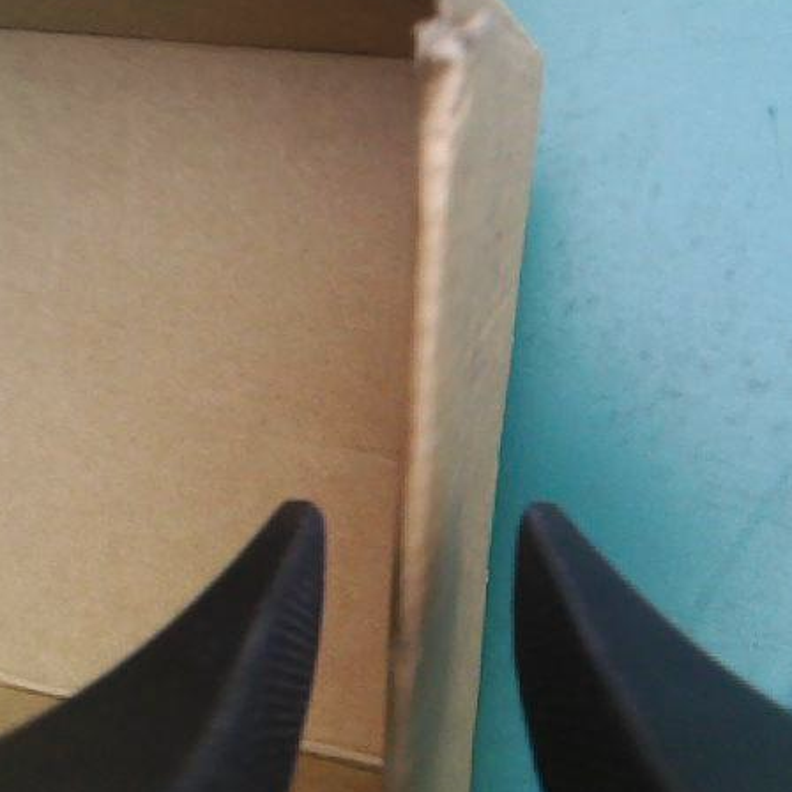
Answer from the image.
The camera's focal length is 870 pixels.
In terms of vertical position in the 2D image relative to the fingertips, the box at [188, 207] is further up.
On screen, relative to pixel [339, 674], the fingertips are higher.
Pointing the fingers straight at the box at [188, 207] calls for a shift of 6.0cm left and 2.3cm up.
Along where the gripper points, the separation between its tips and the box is 12.6cm.
